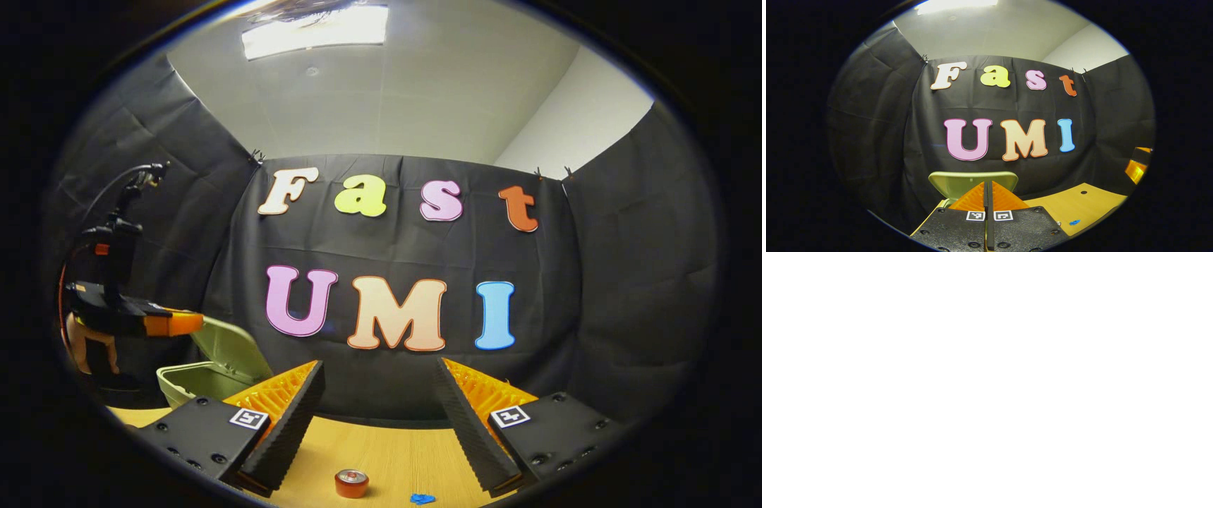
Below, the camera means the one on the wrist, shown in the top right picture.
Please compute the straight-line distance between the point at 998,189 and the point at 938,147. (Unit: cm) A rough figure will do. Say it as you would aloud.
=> Sixty-one centimetres
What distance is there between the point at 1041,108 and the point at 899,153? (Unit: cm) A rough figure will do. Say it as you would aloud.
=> One hundred five centimetres
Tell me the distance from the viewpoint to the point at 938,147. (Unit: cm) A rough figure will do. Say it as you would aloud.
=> Sixty-three centimetres
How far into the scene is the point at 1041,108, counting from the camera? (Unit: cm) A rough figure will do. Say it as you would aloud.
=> Seventy-three centimetres
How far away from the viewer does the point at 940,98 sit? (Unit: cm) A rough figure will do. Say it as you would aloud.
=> Sixty-eight centimetres
